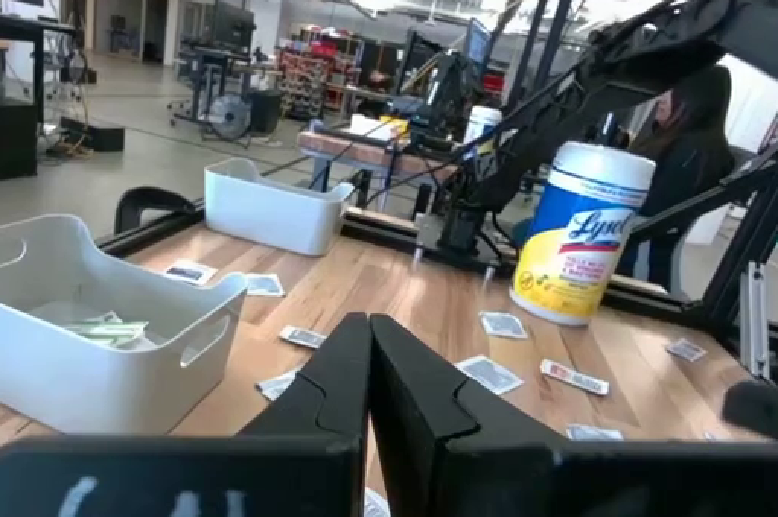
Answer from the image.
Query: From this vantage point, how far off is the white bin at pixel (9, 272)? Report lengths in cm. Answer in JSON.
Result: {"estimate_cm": 38.7}
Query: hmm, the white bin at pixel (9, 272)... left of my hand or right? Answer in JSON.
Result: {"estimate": "left"}
